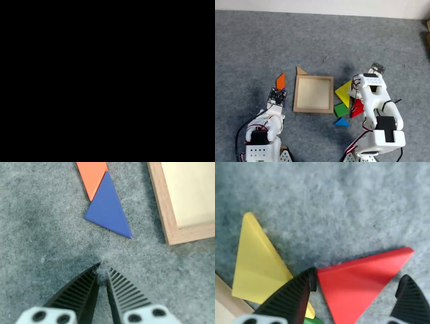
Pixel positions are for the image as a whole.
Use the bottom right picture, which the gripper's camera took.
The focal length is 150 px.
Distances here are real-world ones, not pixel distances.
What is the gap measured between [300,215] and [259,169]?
36mm

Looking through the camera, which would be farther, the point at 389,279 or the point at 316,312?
the point at 316,312

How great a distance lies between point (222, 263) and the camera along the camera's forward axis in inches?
4.67

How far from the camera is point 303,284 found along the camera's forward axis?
10.0cm

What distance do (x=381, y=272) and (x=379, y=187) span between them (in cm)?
5.6

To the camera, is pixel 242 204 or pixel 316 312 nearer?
pixel 242 204

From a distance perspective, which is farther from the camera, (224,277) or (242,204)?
(224,277)

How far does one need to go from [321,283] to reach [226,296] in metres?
0.078

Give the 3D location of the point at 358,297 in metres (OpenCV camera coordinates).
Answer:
(0.025, 0.042, 0.118)

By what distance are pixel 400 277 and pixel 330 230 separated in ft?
0.215

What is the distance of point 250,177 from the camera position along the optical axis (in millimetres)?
93

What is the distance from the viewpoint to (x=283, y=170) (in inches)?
3.58

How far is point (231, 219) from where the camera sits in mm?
104

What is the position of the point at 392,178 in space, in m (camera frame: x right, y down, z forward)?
(0.039, -0.038, 0.090)

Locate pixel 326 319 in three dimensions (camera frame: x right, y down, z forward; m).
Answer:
(0.000, 0.069, 0.138)

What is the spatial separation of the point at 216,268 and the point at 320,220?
0.093 metres

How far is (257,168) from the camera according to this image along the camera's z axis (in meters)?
0.091

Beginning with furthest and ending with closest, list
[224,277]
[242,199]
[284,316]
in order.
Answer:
[224,277], [242,199], [284,316]

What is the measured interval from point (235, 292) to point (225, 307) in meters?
0.026

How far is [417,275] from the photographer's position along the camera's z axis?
11.6cm

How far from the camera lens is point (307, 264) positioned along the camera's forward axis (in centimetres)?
11.6

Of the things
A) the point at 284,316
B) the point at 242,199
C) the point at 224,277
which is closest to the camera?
the point at 284,316

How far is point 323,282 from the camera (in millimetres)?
112
